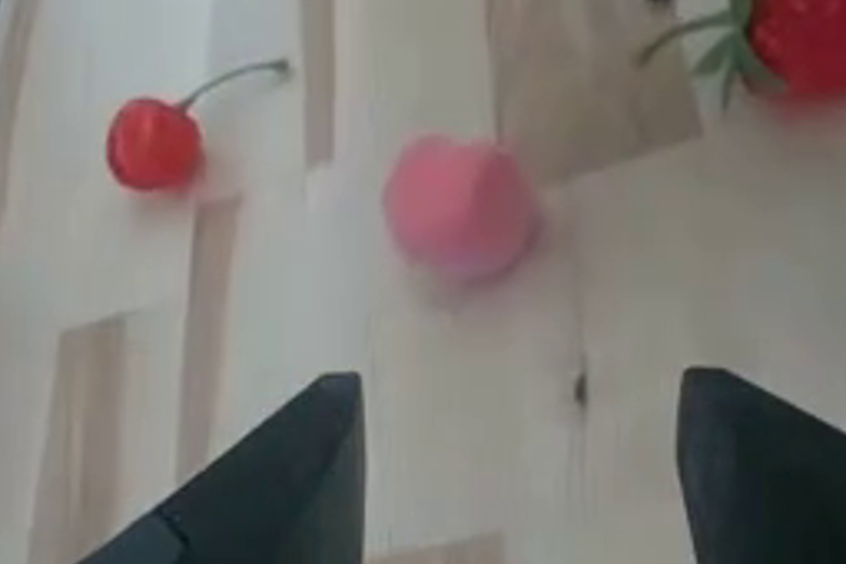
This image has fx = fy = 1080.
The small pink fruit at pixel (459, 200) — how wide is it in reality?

3.2 cm.

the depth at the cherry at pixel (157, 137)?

28.3 cm.

